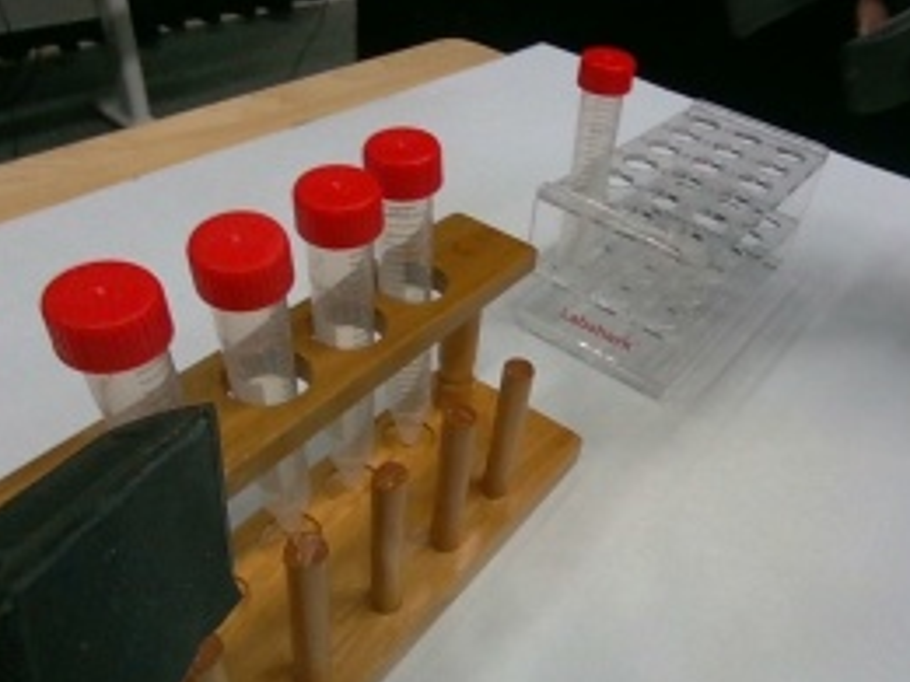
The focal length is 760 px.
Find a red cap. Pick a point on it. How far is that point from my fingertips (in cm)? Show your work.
Where the fingertips would meet: at (579, 460), depth: about 11.4 cm
Red cap: at (103, 309), depth: about 13.6 cm
Ahead = object depth - fingertip depth = 13.6 - 11.4 = 2.2 cm
Right of the fingertips: about -8.4 cm
Down from the fingertips: about -2.6 cm
Total distance = sqrt(ahead^2 + right^2 + down^2) = sqrt(2.2^2 + (-8.4)^2 + (-2.6)^2) = 9.1 cm
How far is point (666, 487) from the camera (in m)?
0.303
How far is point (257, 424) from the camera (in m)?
0.182
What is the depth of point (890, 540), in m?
0.296
